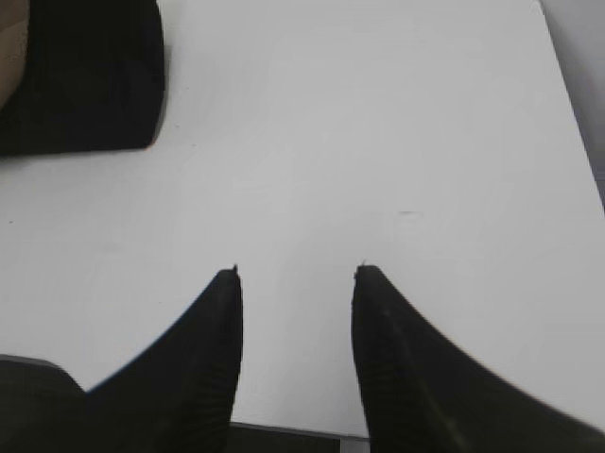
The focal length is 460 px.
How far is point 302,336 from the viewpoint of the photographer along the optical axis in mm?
319

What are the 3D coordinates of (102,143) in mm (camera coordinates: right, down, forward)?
(-171, -56, 396)

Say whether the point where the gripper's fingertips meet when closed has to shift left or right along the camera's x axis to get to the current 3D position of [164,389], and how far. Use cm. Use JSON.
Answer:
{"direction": "left", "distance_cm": 2.0}

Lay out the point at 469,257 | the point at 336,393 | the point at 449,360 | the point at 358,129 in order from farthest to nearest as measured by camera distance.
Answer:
the point at 358,129, the point at 469,257, the point at 336,393, the point at 449,360

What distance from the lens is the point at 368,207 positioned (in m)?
0.378

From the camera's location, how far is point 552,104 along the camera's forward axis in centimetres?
44.4

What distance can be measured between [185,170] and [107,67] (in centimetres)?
9.8

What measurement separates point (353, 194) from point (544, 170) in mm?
167

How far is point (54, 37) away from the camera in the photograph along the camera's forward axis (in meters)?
0.327

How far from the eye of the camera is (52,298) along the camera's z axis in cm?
33.1

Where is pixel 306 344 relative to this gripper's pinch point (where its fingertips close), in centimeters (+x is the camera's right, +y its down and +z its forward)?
(0.3, 6.7, 19.5)

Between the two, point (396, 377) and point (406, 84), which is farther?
point (406, 84)

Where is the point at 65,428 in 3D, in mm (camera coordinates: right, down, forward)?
(-30, 28, 59)

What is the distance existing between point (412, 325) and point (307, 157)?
32.4 cm

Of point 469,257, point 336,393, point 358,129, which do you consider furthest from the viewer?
point 358,129

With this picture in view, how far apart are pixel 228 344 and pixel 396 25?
1.594 feet

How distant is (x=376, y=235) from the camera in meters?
0.363

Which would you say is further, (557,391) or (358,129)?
(358,129)

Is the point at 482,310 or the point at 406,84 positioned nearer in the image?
the point at 482,310

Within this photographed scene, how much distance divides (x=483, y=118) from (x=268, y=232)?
0.758 ft

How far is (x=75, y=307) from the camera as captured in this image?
12.91 inches

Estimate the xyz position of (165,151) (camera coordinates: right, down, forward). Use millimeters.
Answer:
(-121, -51, 406)

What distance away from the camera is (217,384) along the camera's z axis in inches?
3.41

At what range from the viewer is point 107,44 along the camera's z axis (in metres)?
0.339

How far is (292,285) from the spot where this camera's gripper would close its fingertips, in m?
0.221

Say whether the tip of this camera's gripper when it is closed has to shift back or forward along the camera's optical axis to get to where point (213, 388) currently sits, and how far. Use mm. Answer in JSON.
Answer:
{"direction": "back", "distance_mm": 39}

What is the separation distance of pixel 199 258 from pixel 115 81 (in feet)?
0.495
